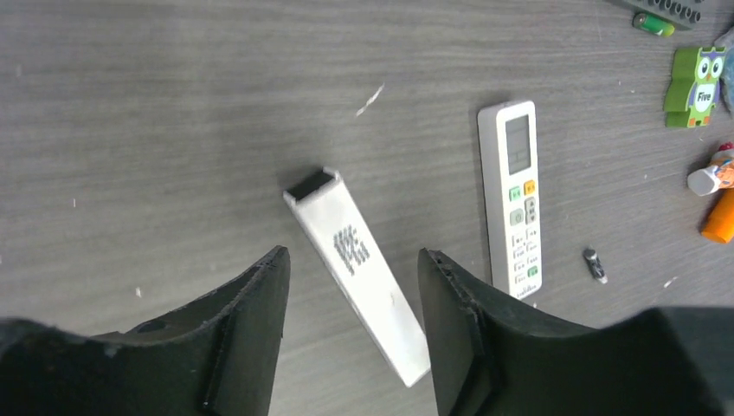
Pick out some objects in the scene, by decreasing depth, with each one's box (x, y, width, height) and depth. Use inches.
- orange bottle: [702, 189, 32, 55], 16.7 in
- green owl block: [664, 47, 61, 81], 13.1 in
- green battery: [633, 13, 42, 24], 11.8 in
- white remote control: [478, 101, 64, 198], 9.7 in
- white rectangular box: [284, 168, 146, 219], 7.6 in

